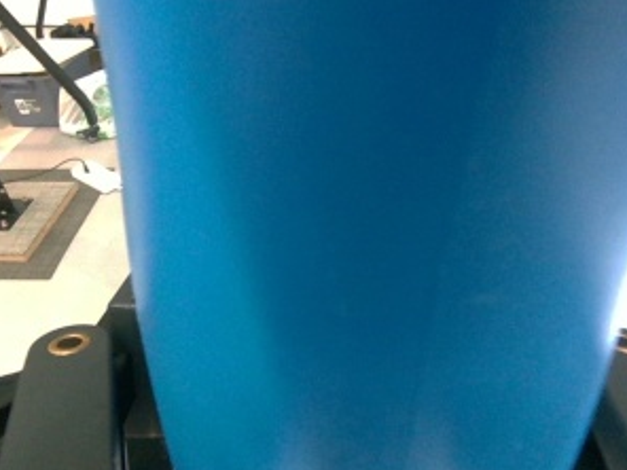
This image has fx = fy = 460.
how far away is the spot at 407,324 from the camera in this shot
(Unit: cm) Roughly is fine. Digits only.
5

which one closer to camera, the spot at 583,452 or the spot at 73,125?
spot at 583,452

Distance of the spot at 562,464 from the lens? (Unit: cm) Roughly is fine. Digits only.
7

The spot at 562,464 is how far from the spot at 251,60? (Unit: cm) Roughly is fine. Digits only.
7

